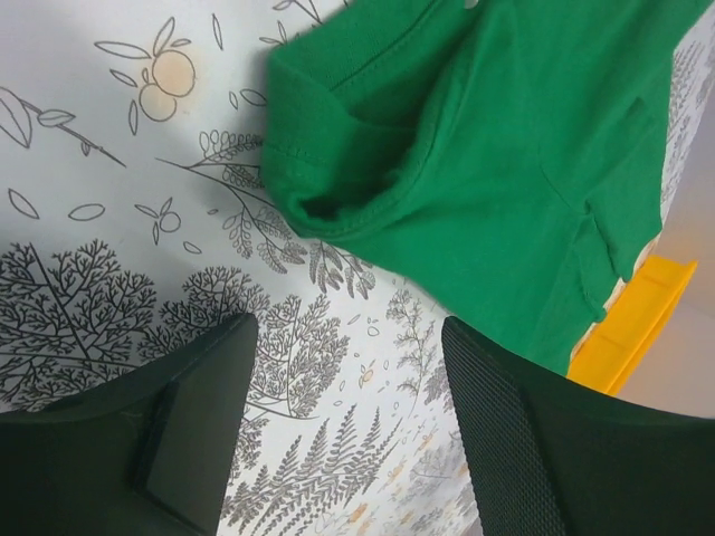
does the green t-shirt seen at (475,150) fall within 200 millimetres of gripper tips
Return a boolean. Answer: True
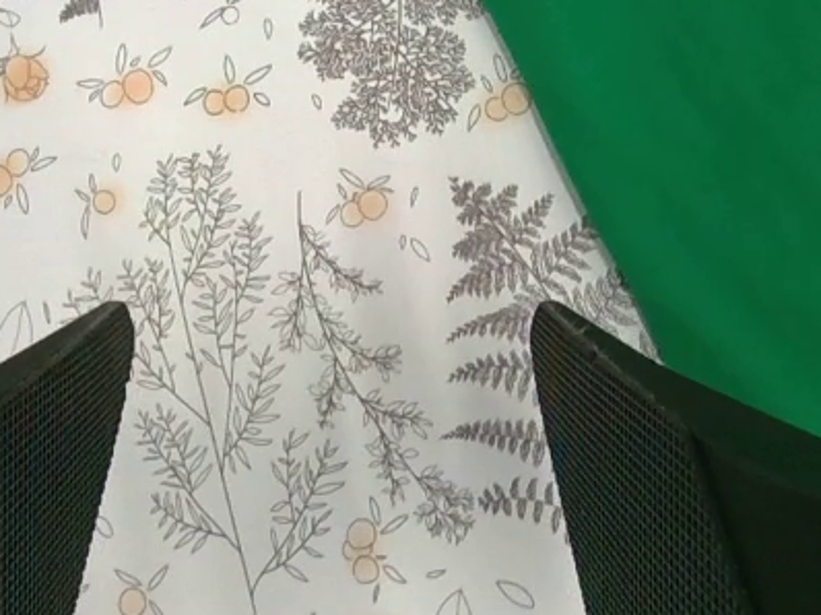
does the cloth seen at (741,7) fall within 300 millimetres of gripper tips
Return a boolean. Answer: True
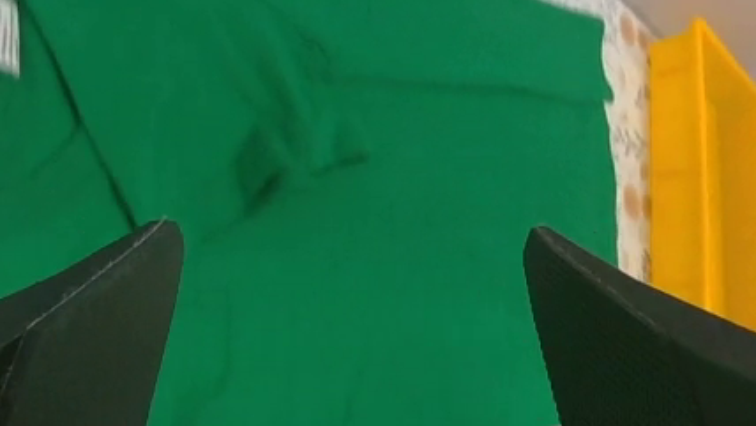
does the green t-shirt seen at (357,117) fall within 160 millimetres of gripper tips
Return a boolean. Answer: False
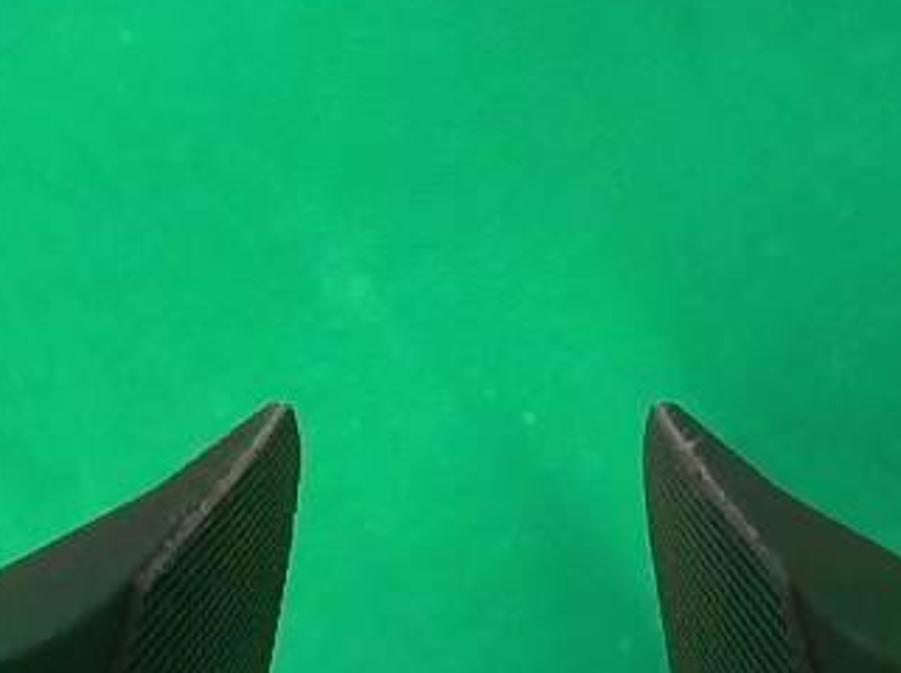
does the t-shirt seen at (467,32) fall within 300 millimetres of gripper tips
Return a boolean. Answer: True
